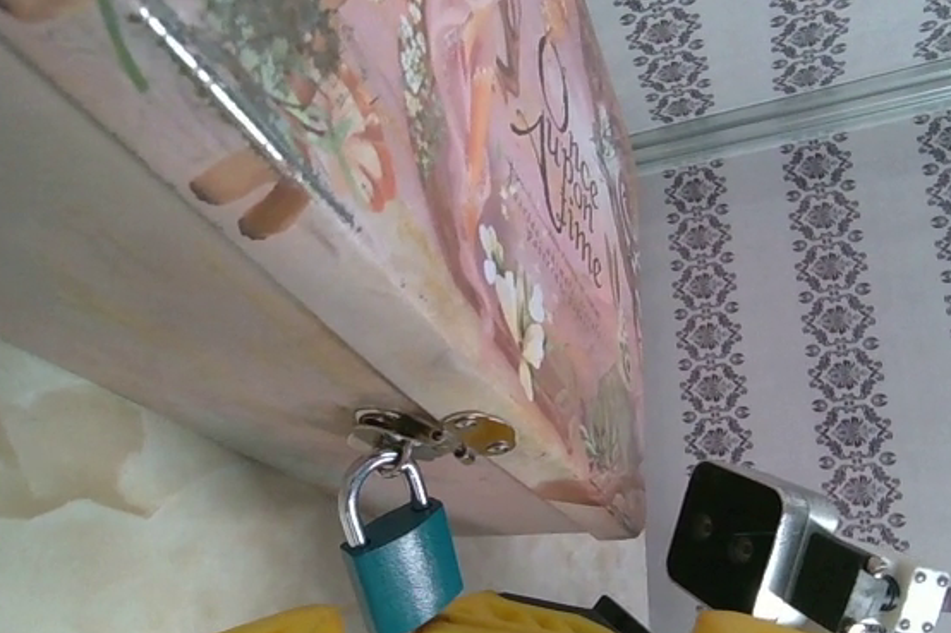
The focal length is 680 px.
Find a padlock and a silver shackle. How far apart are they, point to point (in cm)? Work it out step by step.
Padlock: pixel (399, 558), depth ≈ 14.5 cm
Silver shackle: pixel (388, 458), depth ≈ 14.4 cm
Difference across the image ≈ 2.2 cm
Depth difference = 14.5 - 14.4 = 0.1 cm
Total distance = sqrt(difference across the image^2 + depth difference^2) = sqrt(2.2^2 + 0.1^2) = 2.2 cm
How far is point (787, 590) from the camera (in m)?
0.186
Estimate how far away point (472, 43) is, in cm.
13.3
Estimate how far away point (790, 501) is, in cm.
18.4
